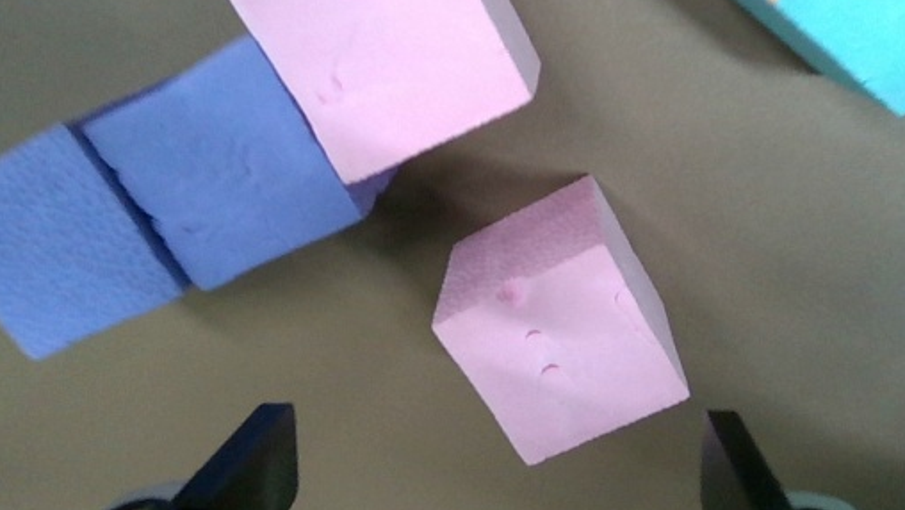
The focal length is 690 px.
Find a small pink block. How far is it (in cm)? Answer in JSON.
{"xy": [551, 320], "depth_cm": 21.0}
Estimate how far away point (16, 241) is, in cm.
20.1
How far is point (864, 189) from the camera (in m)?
0.26
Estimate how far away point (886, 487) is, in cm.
30.2
